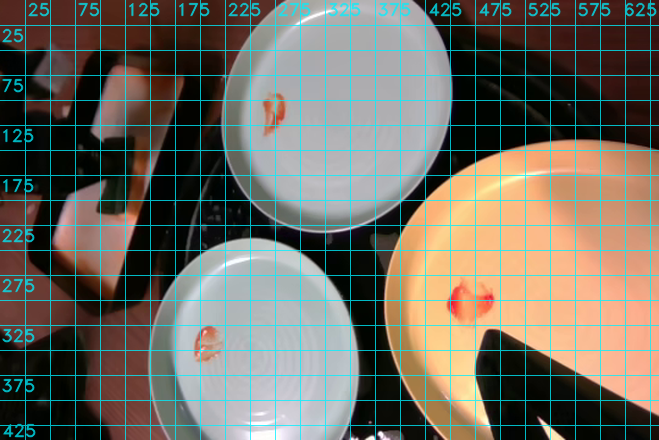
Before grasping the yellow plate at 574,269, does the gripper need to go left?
No
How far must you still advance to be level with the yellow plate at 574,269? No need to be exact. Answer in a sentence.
The forward offset of the yellow plate at 574,269 from the gripper's fingertips along the approach axis is 11 cm.
